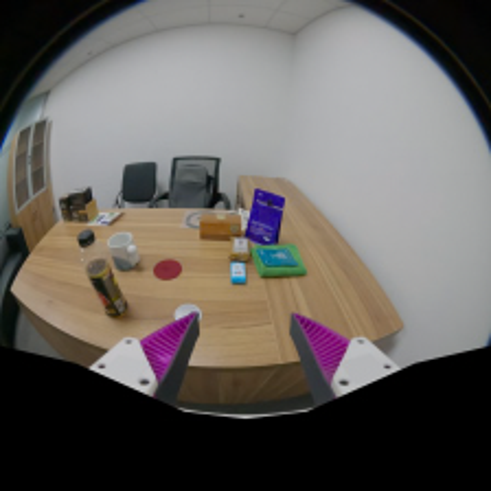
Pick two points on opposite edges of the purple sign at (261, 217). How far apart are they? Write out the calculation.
Physical size ≈ 10.7 cm
Edges: (251, 215), (279, 221)
Size in pixels = √((279 - 251)² + (221 - 215)²) = 29 px
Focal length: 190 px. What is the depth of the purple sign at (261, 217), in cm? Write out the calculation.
Distance = focal length · physical size / size in pixels = 190 · 10.7 / 29 = 70.1 cm
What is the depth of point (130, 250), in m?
0.48
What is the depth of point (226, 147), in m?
1.70
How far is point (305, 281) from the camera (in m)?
0.59
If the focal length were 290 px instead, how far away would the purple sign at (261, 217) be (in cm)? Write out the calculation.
Distance = focal length · physical size / size in pixels = 290 · 10.7 / 29 = 107.0 cm
